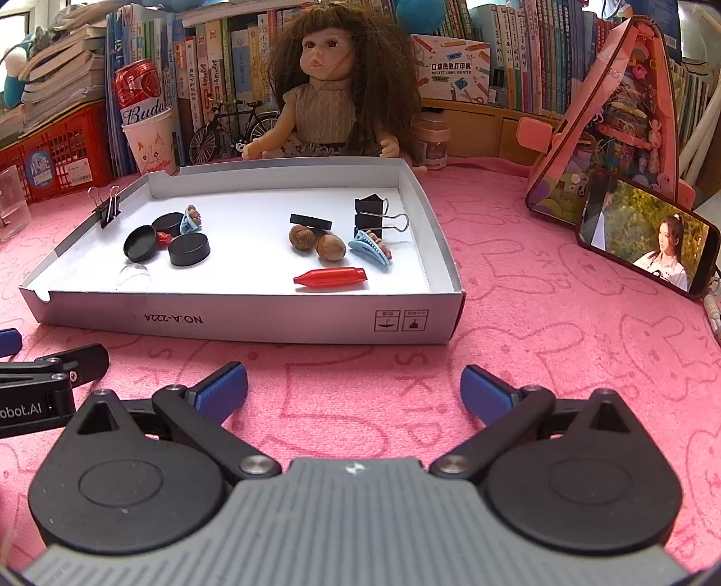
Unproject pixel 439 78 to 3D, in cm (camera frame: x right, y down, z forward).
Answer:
(11.6, -29.3, 39.7)

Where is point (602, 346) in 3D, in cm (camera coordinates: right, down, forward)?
(15.9, 3.8, 17.3)

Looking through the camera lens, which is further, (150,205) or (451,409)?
(150,205)

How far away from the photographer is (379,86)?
32.5 cm

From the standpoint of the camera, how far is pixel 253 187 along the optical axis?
34.5cm

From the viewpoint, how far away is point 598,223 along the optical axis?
0.258 m

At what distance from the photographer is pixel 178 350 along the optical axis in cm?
16.7

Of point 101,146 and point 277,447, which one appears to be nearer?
point 277,447

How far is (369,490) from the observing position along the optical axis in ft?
0.163

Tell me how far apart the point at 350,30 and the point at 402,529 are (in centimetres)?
40.1

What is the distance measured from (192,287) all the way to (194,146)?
0.356 meters

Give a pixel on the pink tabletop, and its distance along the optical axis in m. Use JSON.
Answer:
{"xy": [541, 325], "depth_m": 0.191}

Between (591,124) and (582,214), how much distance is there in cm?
9.4

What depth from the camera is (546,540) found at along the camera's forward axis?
3.3 centimetres

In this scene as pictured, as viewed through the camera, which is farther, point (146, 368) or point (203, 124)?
point (203, 124)

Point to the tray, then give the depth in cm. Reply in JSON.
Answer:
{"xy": [253, 316], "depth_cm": 16.1}

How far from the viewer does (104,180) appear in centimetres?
42.7

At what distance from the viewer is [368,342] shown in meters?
0.174

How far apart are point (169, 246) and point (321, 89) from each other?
25.4 cm
